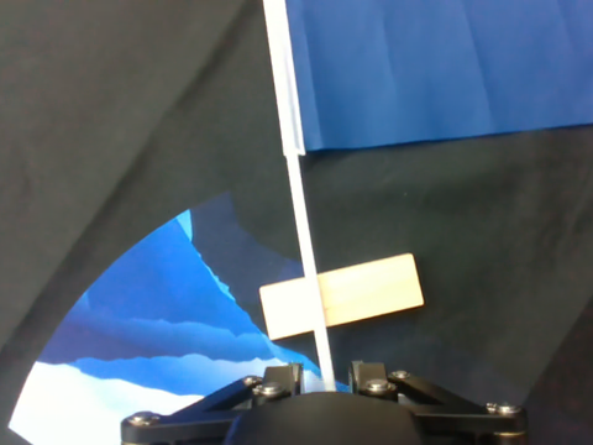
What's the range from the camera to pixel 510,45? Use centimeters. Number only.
27.5

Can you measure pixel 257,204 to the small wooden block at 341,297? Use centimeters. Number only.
6.1

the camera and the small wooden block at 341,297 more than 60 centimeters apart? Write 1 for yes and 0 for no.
0

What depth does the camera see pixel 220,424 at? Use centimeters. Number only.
11.7

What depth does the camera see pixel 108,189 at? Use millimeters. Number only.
278

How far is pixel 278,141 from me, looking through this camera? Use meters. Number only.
0.277

